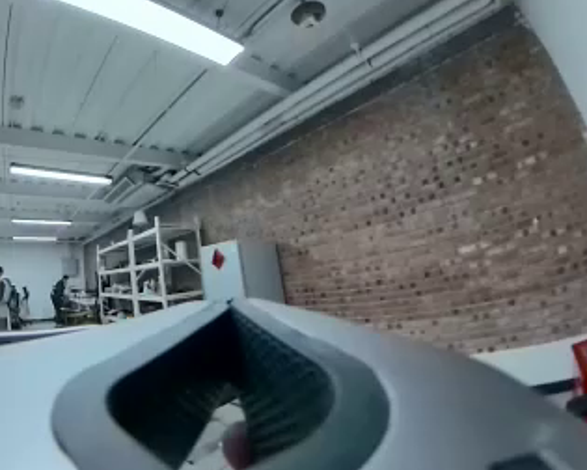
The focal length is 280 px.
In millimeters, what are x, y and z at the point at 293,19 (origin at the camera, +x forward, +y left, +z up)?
(1055, -39, 977)

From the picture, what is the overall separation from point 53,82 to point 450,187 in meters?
2.716

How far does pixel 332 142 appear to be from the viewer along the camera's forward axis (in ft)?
6.821

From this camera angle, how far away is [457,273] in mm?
1677

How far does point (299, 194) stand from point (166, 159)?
1.579 m

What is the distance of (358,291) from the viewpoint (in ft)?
6.824

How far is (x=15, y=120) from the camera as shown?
1.484 m

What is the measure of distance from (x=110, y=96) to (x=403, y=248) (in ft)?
7.771

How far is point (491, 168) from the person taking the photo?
1489 millimetres

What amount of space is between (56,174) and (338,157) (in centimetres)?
265.4

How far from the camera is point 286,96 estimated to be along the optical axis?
1981 mm

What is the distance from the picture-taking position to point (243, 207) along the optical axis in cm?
272.5

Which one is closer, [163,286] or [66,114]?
[66,114]

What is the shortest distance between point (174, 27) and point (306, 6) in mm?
618

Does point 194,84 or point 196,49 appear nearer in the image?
point 196,49

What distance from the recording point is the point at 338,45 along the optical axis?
174.5cm

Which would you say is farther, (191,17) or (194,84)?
(194,84)

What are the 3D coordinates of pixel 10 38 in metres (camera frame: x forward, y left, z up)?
(0.797, 1.552, 1.011)

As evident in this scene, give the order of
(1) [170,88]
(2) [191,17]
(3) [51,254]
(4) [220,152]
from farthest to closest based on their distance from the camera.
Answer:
(3) [51,254] → (4) [220,152] → (1) [170,88] → (2) [191,17]

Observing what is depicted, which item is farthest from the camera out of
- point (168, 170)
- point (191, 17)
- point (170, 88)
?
point (168, 170)

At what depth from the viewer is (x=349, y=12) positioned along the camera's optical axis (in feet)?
4.675

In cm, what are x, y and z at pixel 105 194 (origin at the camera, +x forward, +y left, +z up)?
(338.1, 264.1, 46.3)

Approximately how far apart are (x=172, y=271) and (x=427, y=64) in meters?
3.527
